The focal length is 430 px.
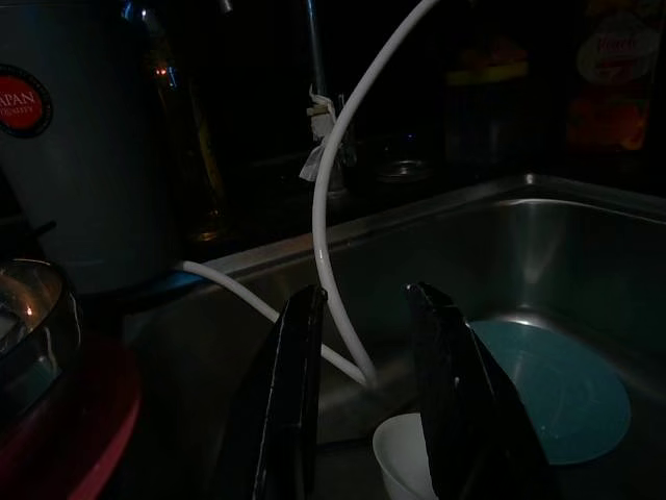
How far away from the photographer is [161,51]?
38.4 centimetres

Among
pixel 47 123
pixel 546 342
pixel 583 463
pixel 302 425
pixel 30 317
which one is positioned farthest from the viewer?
pixel 546 342

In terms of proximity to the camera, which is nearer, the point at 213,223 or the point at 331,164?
the point at 331,164

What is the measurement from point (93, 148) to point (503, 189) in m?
0.45

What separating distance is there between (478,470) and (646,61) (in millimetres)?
593

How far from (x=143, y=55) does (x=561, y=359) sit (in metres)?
0.54

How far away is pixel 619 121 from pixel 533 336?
282mm

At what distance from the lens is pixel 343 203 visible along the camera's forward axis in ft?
1.64

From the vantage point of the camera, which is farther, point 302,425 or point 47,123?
point 47,123

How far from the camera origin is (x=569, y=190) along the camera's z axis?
525 millimetres

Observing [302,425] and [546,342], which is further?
[546,342]

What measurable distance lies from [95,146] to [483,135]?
17.44 inches

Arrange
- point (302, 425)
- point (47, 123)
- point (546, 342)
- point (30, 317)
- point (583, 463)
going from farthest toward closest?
point (546, 342) > point (583, 463) > point (47, 123) > point (30, 317) > point (302, 425)

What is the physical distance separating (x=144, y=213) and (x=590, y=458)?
17.97 inches

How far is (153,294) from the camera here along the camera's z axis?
40.7cm

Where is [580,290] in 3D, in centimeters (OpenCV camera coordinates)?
(29.3, 5.2, 51.6)

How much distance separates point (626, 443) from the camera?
0.41 metres

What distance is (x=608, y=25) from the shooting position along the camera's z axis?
49.6 centimetres

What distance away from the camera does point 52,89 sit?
11.73 inches

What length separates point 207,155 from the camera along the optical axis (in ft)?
1.39

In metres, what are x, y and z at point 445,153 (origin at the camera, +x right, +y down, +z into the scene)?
(0.156, -0.129, 0.607)

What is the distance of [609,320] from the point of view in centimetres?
49.5

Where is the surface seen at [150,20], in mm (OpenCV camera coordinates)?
(-161, -198, 381)
